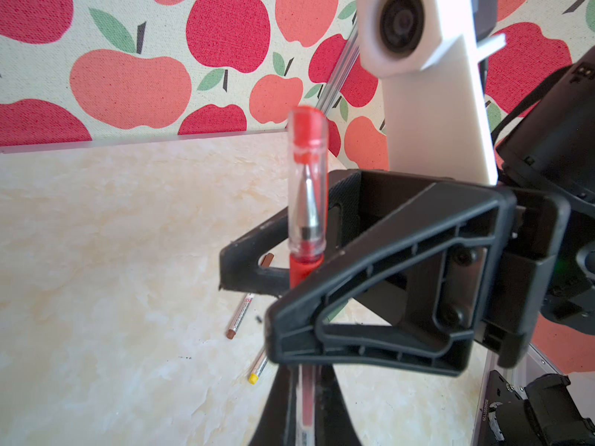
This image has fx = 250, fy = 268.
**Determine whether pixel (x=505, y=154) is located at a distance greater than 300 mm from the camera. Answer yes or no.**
no

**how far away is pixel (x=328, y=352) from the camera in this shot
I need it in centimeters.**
7.6 cm from the camera.

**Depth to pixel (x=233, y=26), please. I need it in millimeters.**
Approximately 479 mm.

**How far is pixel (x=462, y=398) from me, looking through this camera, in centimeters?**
Maybe 42.8 cm.

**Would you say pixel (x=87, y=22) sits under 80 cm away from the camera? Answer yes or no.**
yes

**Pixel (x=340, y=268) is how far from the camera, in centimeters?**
It's about 7.0 cm away.

